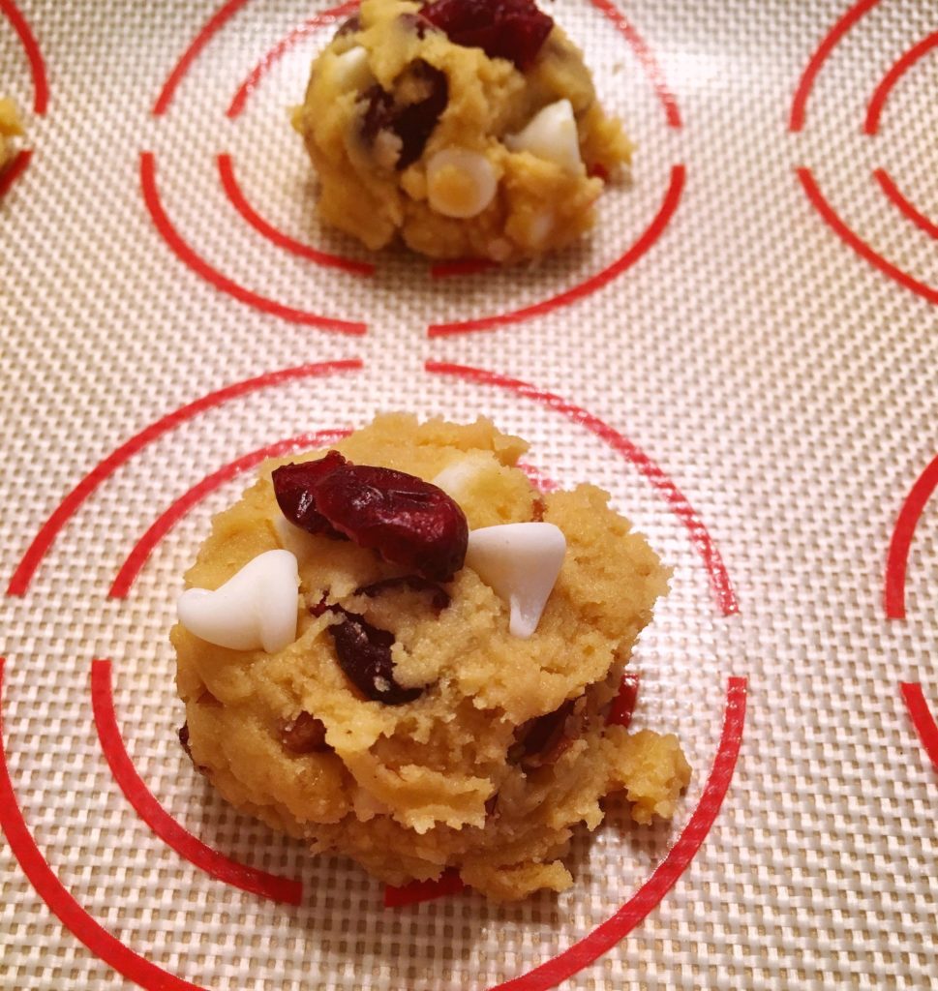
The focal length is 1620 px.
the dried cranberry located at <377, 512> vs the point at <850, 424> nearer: The dried cranberry located at <377, 512>.
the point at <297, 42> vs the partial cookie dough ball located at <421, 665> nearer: The partial cookie dough ball located at <421, 665>.
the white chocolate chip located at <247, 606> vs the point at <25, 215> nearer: The white chocolate chip located at <247, 606>.
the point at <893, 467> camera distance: 0.17 m.
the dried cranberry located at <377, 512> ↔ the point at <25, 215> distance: 0.08 m.
